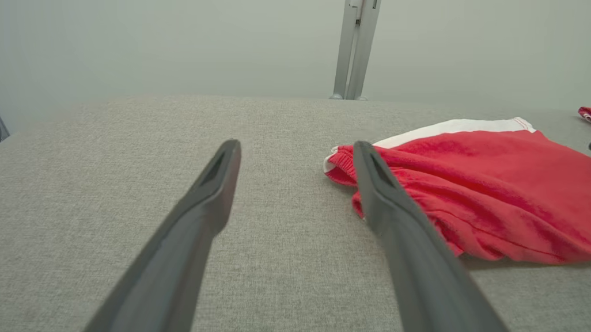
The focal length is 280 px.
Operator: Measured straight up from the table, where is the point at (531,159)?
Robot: about 1.0 in
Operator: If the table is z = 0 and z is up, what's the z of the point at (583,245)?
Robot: about 0.9 in
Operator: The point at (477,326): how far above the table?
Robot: about 5.6 in
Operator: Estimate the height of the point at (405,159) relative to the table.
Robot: about 1.3 in
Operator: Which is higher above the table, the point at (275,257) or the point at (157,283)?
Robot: the point at (157,283)
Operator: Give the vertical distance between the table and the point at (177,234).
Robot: about 5.6 in
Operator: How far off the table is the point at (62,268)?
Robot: about 0.0 in
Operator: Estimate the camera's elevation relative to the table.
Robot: about 7.9 in
